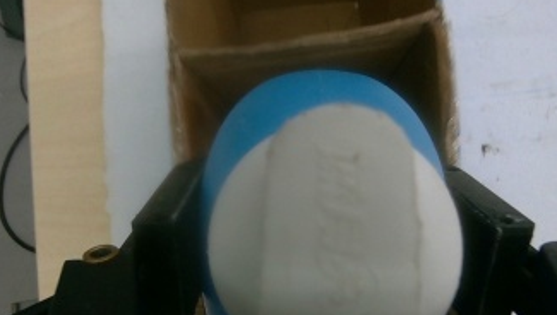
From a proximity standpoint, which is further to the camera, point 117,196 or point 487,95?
point 117,196

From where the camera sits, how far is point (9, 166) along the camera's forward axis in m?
1.008

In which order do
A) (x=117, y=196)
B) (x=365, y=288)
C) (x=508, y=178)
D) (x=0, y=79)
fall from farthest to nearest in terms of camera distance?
(x=0, y=79), (x=117, y=196), (x=508, y=178), (x=365, y=288)

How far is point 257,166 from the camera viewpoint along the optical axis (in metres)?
0.070

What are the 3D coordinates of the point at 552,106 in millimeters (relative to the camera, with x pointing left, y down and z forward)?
(-205, -38, 279)

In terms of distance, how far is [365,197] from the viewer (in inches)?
2.54

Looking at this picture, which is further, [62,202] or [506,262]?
[62,202]

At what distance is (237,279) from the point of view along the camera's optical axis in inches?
2.53

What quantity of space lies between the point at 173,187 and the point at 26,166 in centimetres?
113.1

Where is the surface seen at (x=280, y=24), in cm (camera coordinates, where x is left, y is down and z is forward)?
(-0.1, -10.6, 30.1)

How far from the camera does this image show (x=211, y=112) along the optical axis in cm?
17.4

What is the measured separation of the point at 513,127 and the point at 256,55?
233mm

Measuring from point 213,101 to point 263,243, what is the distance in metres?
0.121

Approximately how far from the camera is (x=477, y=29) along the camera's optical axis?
290 mm

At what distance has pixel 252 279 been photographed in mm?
63

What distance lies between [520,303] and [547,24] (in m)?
0.292

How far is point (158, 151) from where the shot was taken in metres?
0.308
